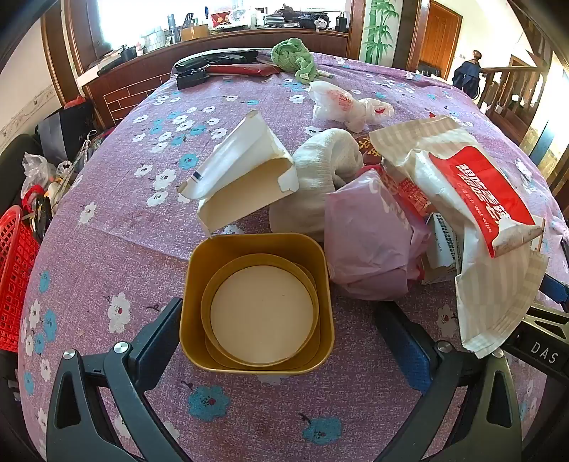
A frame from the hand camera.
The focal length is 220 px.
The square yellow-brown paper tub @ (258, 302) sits eleven centimetres from the camera.
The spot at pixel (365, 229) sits eight centimetres from the camera.
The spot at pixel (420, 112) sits twenty-seven centimetres from the camera.
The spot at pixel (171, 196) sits sixteen centimetres from the camera.
